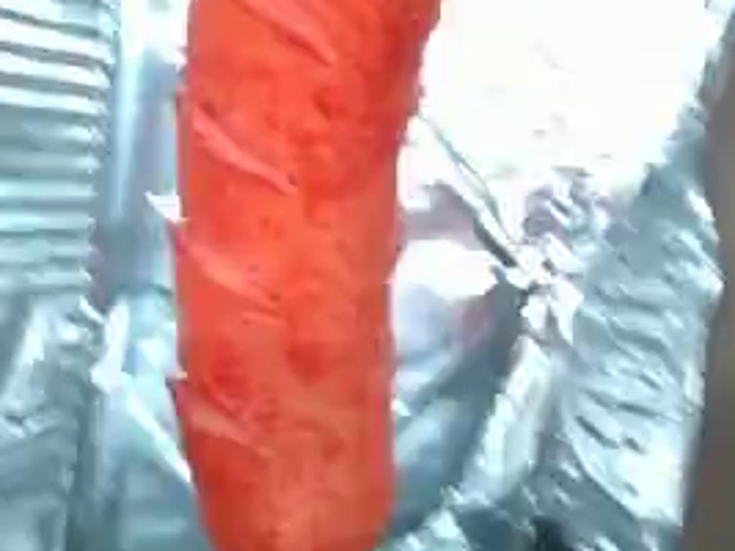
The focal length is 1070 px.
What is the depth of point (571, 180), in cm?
19.8
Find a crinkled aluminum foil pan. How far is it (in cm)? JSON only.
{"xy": [612, 194], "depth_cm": 18.6}
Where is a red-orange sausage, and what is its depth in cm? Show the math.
Position in the image: (306, 155)
Edge pixels: (178, 145), (394, 172)
Size in the image = √((394 - 178)² + (172 - 145)²) = 218 px
Real size ≈ 2.1 cm
Depth = focal length × real size / size in the image = 1070 × 2.1 / 218 = 10.3 cm
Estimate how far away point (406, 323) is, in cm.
21.1
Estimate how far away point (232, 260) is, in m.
0.104
